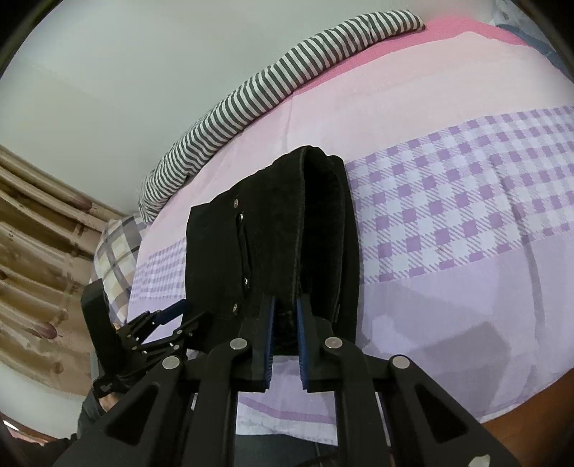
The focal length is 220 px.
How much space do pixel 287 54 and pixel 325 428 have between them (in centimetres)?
58.4

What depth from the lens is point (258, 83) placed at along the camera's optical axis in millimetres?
373

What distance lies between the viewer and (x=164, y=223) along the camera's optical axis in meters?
0.59

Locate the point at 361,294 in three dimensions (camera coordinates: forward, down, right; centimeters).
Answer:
(17.3, 4.3, 6.3)

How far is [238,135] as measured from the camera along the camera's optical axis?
1.567 feet

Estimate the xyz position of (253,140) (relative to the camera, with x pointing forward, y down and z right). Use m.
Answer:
(0.409, -0.206, -0.064)

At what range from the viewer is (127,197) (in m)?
0.91

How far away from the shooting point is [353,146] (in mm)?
238

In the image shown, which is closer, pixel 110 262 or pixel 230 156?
pixel 230 156

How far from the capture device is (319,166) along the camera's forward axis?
184 millimetres

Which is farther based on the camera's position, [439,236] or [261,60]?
[261,60]

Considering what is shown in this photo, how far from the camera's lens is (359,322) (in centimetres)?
16.5

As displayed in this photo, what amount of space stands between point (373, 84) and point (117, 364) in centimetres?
48.7

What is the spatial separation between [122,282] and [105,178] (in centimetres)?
52.3

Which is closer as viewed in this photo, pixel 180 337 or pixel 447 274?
pixel 447 274

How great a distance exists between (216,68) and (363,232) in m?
0.58

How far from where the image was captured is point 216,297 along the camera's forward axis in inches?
9.65
